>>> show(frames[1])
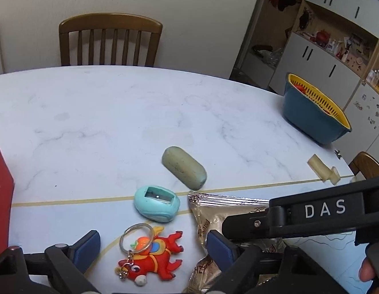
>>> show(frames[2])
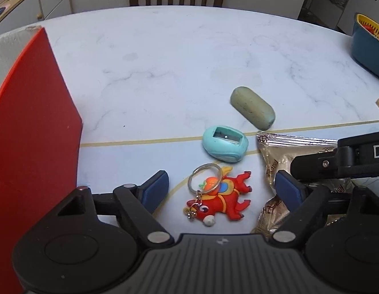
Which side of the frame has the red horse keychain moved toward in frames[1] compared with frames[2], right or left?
left
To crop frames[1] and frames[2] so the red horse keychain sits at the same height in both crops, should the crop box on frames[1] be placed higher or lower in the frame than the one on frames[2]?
lower
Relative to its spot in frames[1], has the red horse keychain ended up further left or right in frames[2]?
right
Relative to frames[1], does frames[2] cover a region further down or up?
down
